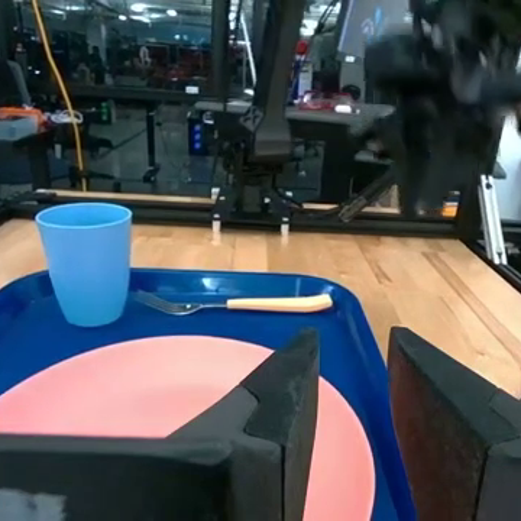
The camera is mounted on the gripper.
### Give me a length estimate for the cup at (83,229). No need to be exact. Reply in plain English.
119 mm end to end.

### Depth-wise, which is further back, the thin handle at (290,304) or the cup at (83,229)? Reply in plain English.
My answer is the thin handle.

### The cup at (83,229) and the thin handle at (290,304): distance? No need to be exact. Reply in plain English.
~213 mm

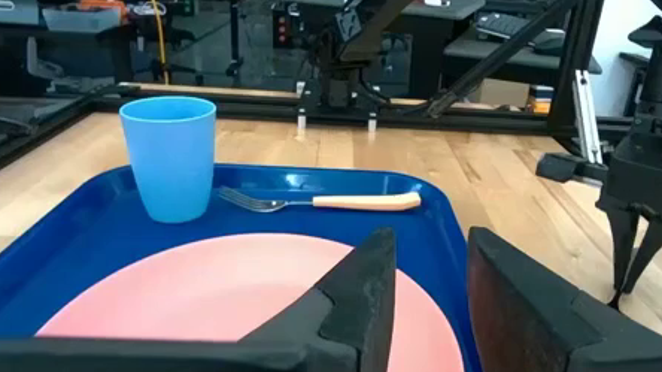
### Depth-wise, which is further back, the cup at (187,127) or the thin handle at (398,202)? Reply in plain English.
My answer is the thin handle.

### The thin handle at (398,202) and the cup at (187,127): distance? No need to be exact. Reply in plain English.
~217 mm

